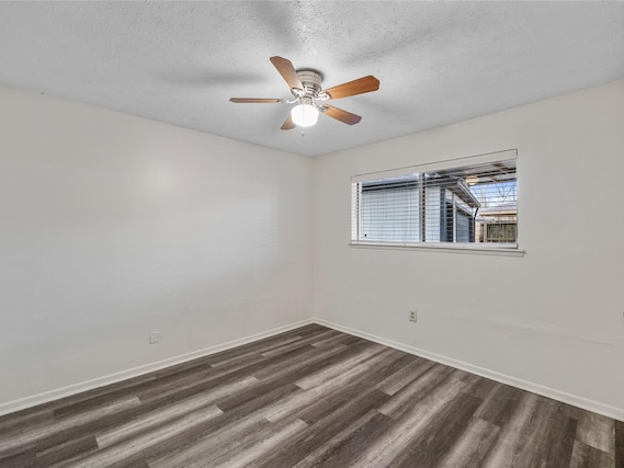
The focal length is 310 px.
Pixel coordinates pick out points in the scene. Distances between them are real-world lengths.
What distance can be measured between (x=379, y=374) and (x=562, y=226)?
1971mm

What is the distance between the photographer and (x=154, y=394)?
2.51 meters

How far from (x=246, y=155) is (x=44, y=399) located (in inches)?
115

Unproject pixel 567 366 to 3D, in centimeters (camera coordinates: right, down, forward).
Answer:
(201, 105, 249)

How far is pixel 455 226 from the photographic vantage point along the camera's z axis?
10.6 feet

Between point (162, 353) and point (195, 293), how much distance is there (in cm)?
65

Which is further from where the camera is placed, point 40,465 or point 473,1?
point 40,465

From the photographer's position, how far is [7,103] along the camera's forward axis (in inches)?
85.8

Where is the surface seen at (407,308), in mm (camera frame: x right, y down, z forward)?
(1064, 837, 3483)

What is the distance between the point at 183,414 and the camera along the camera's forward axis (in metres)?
2.23

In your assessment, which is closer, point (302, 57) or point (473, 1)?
point (473, 1)

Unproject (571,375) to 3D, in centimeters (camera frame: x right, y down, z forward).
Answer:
(203, 111, 247)

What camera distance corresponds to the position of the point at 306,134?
338 centimetres

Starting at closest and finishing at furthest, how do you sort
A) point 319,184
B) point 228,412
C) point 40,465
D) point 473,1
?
point 473,1 < point 40,465 < point 228,412 < point 319,184

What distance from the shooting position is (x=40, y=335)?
7.64 feet

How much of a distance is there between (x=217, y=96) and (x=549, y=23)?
2142mm

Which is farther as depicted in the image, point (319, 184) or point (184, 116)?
point (319, 184)

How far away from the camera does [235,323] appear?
358cm

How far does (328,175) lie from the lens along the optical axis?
4316 millimetres

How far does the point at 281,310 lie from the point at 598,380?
3.07 meters

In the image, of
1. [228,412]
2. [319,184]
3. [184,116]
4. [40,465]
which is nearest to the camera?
[40,465]

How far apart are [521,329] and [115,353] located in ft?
11.7

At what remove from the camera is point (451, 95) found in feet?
8.11
